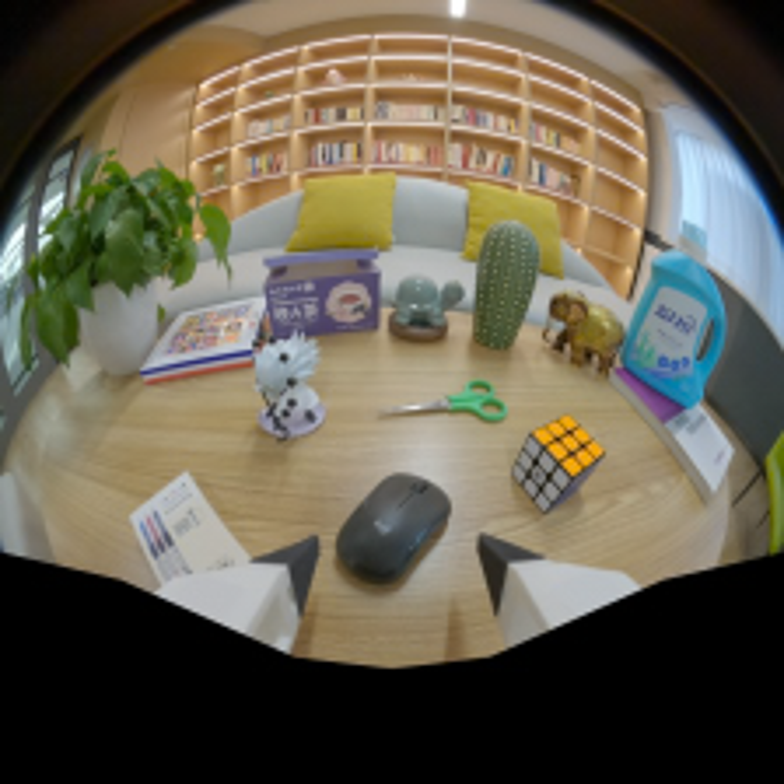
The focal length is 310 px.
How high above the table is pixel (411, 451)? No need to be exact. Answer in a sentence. Measured up from the table, pixel (411, 451) is at 0mm.
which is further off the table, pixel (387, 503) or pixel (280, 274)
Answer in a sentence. Of pixel (387, 503) and pixel (280, 274), pixel (280, 274) is higher.
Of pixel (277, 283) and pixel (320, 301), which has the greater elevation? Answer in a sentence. Of pixel (277, 283) and pixel (320, 301), pixel (277, 283) is higher.
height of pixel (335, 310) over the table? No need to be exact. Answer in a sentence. Pixel (335, 310) is 38mm above the table.
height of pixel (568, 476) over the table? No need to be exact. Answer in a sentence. Relative to the table, the height of pixel (568, 476) is 50mm.
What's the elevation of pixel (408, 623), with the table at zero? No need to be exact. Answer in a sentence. Pixel (408, 623) is 0mm above the table.
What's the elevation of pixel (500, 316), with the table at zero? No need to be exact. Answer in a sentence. Relative to the table, the height of pixel (500, 316) is 56mm.
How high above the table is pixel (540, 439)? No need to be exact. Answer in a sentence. Measured up from the table, pixel (540, 439) is at 54mm.
